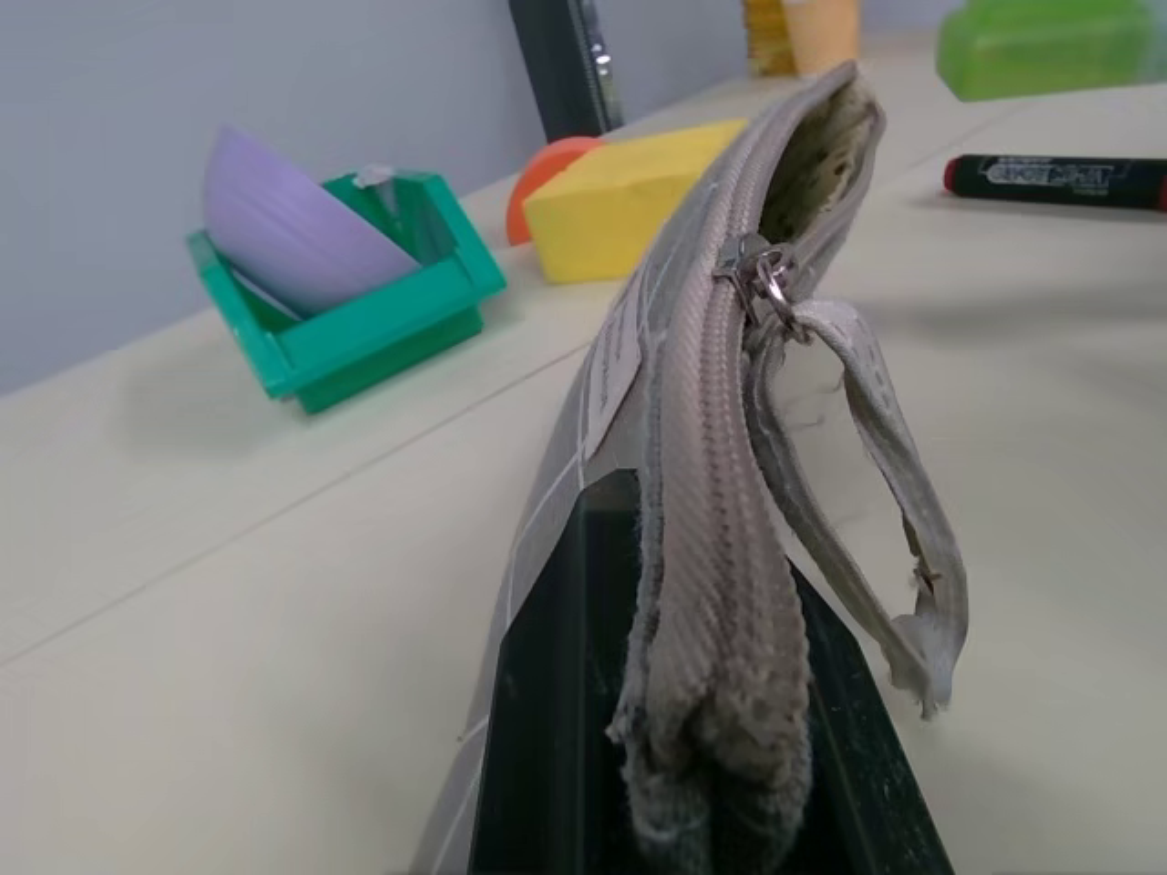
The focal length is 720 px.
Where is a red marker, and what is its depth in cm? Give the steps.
Location: (1067, 177)
Opposite edges: (1054, 203), (1055, 157)
Size in pixels = sqrt((1055 - 1054)^2 + (203 - 157)^2) = 46 px
Actual size ≈ 1.9 cm
Depth = focal length * actual size / size in pixels = 720 * 1.9 / 46 = 29.7 cm
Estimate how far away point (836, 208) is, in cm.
13.4
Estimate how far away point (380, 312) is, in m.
0.329
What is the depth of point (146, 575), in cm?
26.5
